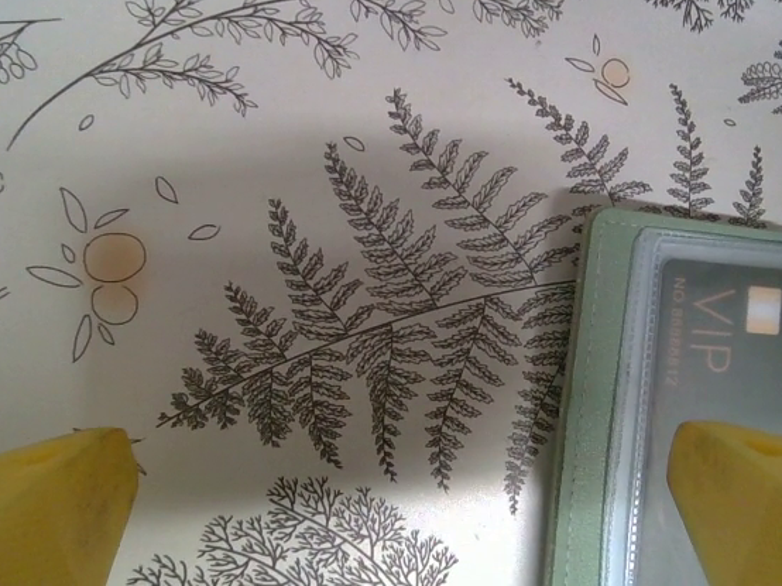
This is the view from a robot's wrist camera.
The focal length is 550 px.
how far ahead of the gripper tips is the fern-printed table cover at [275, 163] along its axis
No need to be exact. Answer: 0.05 metres more.
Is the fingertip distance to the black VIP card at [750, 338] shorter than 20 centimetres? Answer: yes
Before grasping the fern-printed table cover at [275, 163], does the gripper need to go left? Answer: yes
